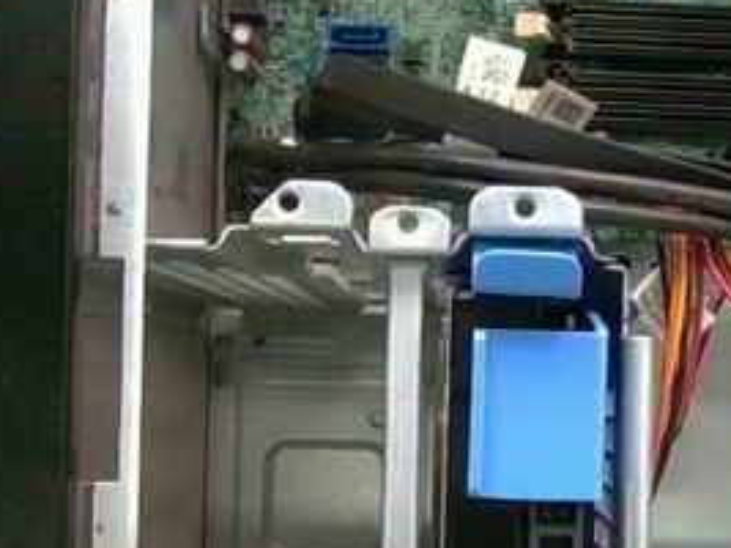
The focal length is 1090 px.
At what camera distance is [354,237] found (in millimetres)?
171

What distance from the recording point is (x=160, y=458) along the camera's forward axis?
267 mm

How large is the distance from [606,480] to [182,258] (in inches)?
3.22

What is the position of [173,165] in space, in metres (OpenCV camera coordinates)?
(-0.045, -0.025, 0.270)

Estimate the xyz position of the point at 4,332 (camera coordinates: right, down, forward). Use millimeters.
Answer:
(-48, 8, 154)

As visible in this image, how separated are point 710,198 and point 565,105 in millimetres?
40

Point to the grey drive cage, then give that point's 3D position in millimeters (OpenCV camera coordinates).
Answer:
(305, 497), at (-17, 65, 317)

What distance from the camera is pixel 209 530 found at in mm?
316

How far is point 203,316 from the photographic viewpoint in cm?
31.1

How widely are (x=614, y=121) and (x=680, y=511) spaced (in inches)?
4.56

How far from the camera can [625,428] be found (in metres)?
0.172

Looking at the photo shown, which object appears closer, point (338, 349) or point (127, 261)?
point (127, 261)

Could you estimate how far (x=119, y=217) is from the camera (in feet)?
0.530

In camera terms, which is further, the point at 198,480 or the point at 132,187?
the point at 198,480

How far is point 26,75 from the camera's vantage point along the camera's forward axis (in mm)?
157

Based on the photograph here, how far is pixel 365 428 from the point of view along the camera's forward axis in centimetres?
31.7

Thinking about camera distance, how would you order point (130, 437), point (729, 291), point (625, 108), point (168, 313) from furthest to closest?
point (625, 108)
point (168, 313)
point (729, 291)
point (130, 437)

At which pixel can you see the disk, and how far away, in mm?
(537, 401), 163 mm
